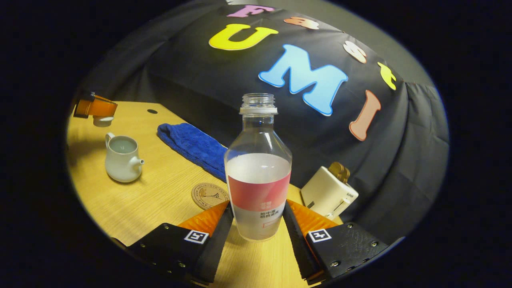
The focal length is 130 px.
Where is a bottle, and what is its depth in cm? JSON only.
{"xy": [258, 154], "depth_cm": 9.0}
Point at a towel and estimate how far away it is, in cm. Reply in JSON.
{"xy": [189, 141], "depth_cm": 35.4}
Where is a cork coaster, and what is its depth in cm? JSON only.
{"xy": [210, 195], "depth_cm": 22.7}
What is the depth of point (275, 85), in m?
0.484
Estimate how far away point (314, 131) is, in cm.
50.1
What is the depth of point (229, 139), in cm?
55.7
